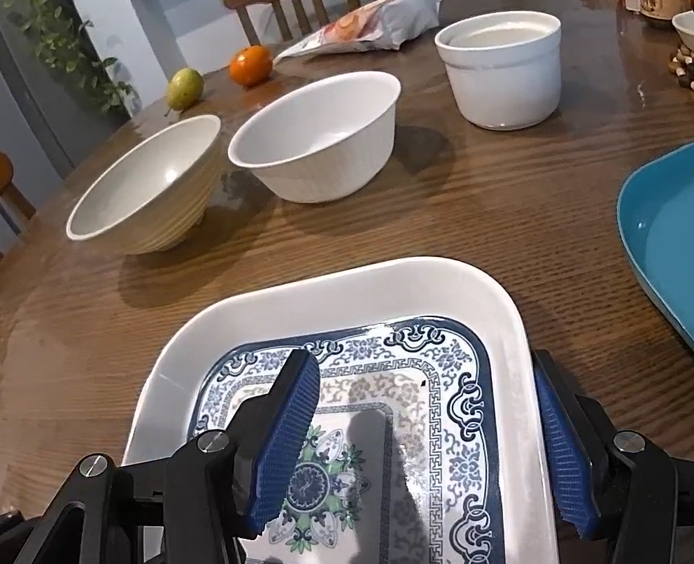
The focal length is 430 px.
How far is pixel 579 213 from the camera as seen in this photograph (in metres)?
0.181

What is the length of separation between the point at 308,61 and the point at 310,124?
0.290 metres

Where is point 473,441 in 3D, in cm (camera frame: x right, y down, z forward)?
(3.4, 4.6, 11.3)

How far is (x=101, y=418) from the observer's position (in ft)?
0.673

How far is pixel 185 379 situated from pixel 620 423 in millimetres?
169

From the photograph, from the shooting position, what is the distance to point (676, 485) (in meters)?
0.052

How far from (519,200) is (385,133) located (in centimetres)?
8.3

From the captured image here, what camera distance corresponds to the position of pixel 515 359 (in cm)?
10.4

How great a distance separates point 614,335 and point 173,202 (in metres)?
0.238

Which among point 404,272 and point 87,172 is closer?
point 404,272

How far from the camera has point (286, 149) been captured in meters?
0.293

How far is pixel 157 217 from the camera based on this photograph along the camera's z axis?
0.789ft

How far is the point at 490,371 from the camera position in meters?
0.124

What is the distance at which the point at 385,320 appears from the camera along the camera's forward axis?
15.4 cm

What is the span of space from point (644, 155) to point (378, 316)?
0.176 meters

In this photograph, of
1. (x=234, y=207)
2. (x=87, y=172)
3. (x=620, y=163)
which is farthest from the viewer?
(x=87, y=172)

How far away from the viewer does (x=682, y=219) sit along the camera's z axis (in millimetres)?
147

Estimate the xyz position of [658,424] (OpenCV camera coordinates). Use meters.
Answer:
(0.098, 0.050, 0.108)

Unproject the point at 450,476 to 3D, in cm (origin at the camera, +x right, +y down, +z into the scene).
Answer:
(2.7, 5.5, 11.0)

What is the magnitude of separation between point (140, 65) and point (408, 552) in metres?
1.633

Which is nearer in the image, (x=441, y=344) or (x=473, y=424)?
(x=473, y=424)

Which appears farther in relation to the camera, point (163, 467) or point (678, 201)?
point (678, 201)

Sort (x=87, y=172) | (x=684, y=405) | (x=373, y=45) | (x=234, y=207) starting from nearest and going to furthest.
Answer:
(x=684, y=405)
(x=234, y=207)
(x=373, y=45)
(x=87, y=172)
